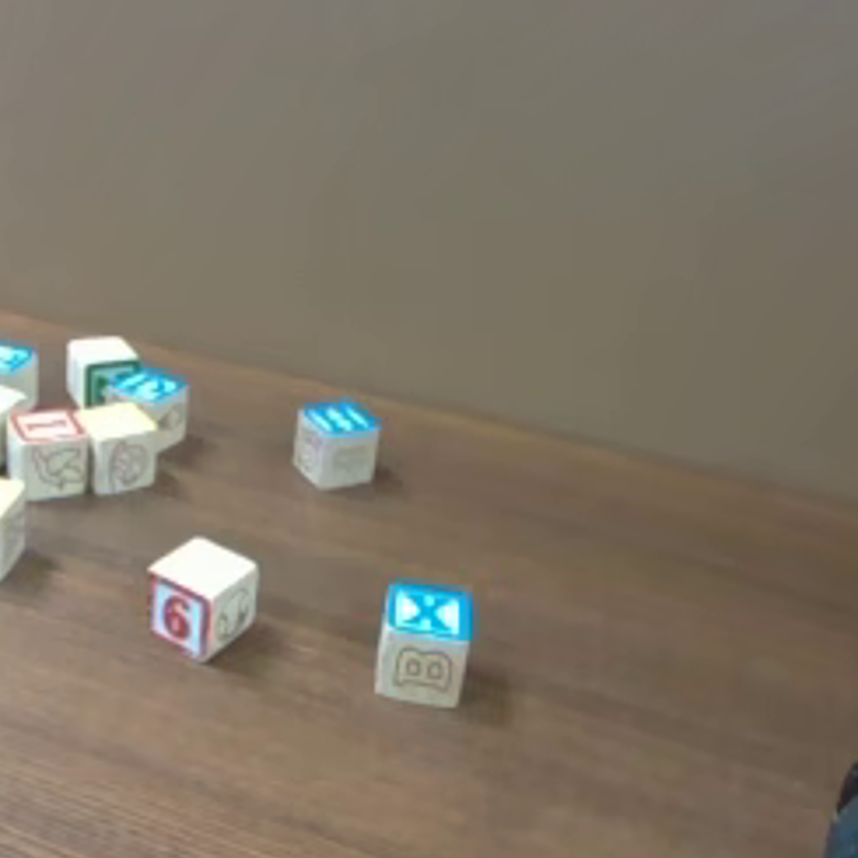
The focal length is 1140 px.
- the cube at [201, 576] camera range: 41.4 cm
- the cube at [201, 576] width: 3.7 cm
